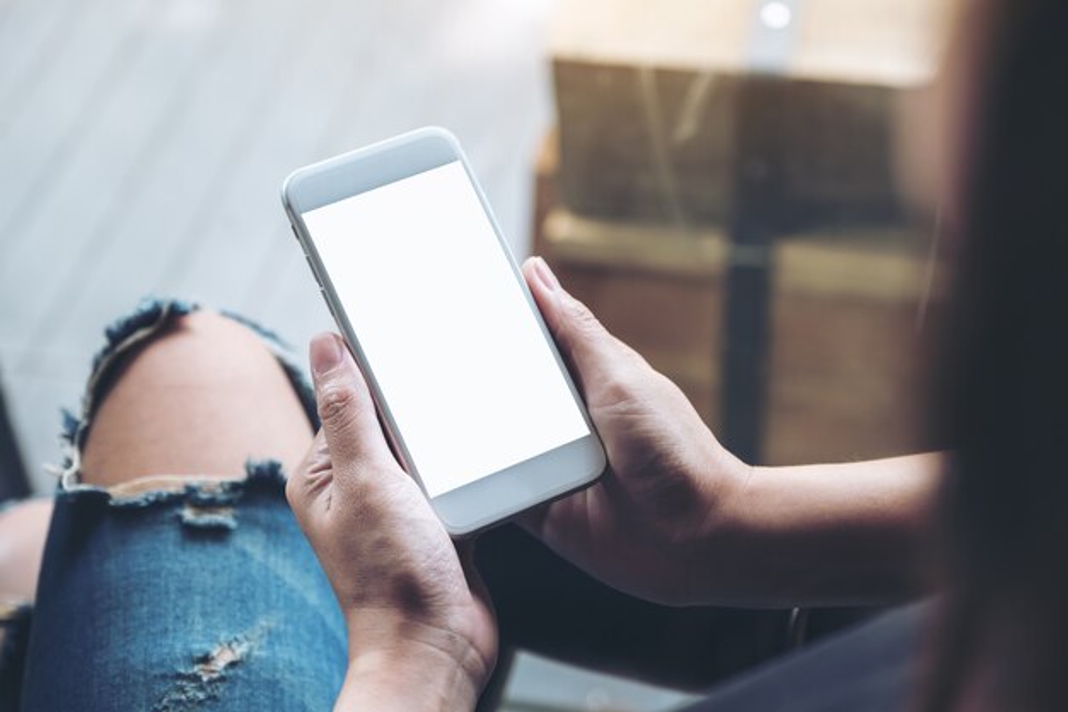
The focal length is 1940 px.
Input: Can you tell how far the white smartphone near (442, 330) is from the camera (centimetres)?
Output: 64.8 centimetres.
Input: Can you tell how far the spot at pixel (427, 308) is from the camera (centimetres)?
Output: 64.9 centimetres.
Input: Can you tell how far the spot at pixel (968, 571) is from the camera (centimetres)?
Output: 45.7 centimetres.
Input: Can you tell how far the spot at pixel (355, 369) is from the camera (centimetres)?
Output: 62.5 centimetres.
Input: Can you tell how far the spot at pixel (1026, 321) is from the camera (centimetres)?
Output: 43.7 centimetres.
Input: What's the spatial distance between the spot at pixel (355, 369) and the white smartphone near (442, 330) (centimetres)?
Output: 3.8 centimetres.
